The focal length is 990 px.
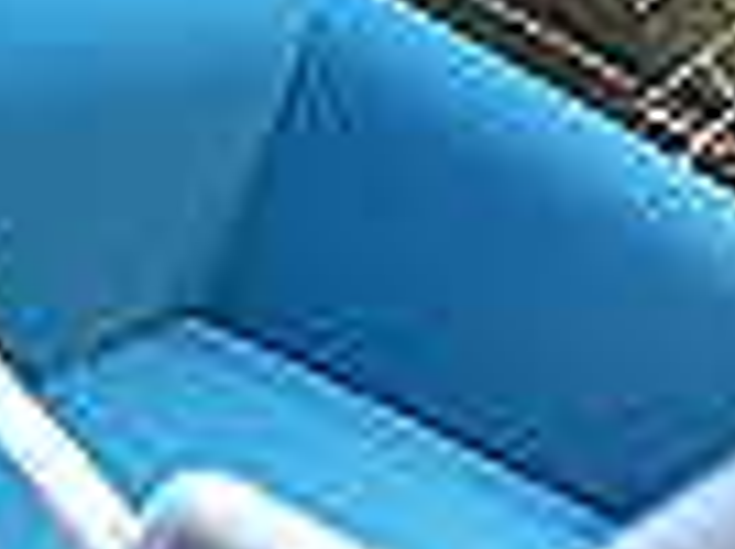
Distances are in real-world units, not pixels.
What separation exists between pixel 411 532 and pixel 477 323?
199 millimetres

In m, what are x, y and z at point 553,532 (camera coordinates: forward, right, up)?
(0.942, 0.177, -0.247)

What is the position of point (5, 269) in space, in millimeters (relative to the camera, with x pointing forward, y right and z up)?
(656, -246, 4)

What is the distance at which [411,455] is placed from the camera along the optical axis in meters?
0.918

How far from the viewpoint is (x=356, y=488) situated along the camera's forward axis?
0.851 meters

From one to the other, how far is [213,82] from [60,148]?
147 mm

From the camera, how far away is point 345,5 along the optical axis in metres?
0.830

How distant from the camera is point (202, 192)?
80.7cm

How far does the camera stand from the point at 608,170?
86.7cm

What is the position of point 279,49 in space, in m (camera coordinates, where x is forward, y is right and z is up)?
(0.797, -0.071, 0.180)

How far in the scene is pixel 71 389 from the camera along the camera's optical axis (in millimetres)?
778

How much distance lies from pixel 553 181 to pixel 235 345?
32.1 centimetres

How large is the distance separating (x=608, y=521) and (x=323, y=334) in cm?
35.3

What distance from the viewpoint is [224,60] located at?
74.2 cm

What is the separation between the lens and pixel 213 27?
722 mm

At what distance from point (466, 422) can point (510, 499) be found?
0.276ft

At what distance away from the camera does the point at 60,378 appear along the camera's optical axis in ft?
2.555

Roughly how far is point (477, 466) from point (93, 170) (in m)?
0.483

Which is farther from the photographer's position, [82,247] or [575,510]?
[575,510]
